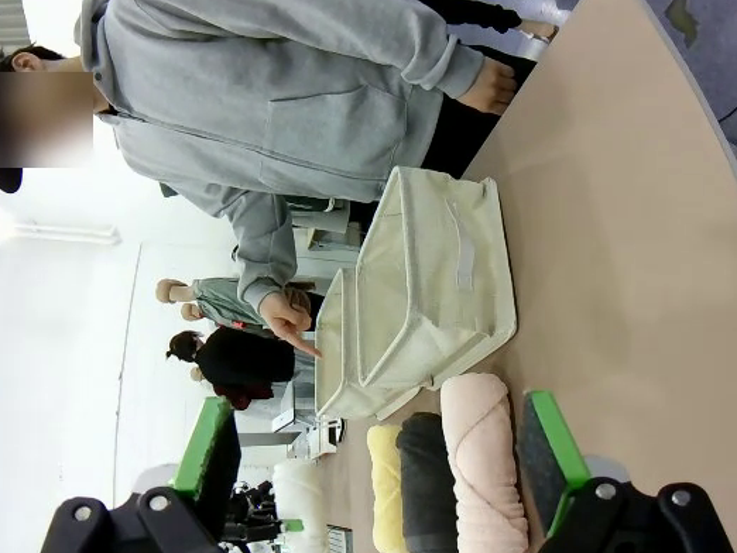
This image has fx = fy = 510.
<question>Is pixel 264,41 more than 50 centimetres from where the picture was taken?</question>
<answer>Yes.</answer>
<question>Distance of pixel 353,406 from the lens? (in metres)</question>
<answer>0.927 metres.</answer>
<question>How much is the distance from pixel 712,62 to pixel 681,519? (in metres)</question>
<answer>1.402 metres.</answer>
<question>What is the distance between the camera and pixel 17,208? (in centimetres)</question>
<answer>415.8 centimetres.</answer>
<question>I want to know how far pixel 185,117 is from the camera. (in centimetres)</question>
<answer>69.5 centimetres.</answer>
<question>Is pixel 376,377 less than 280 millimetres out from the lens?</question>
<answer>No.</answer>
